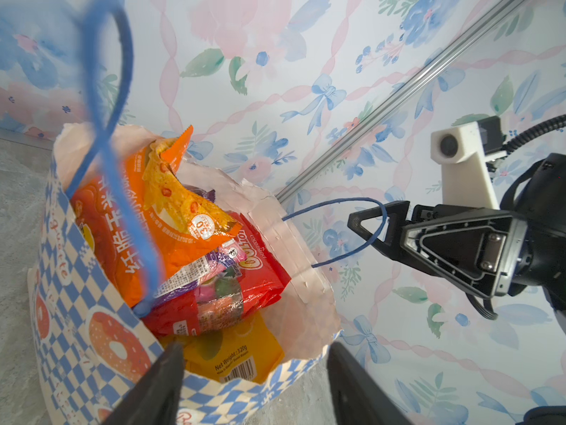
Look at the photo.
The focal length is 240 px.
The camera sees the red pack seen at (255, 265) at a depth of 0.241 m.
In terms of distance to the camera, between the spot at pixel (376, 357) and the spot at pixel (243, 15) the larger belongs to the spot at pixel (376, 357).
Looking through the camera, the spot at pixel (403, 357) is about 0.787 m away.
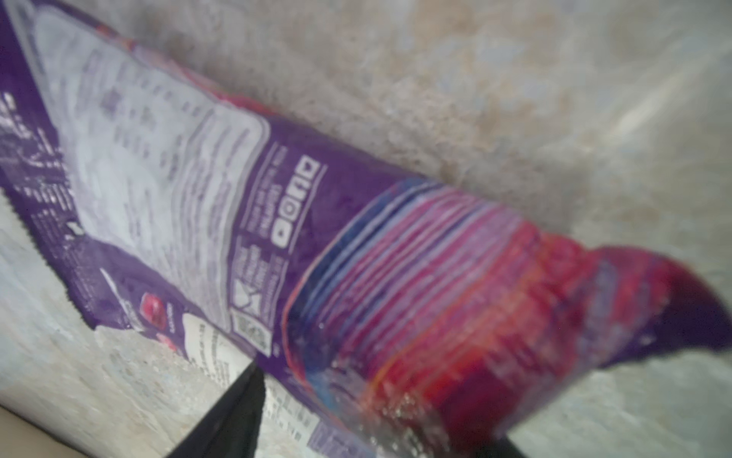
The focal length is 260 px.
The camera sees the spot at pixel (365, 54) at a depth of 0.057 m.
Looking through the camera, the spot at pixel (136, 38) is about 0.068 m away.
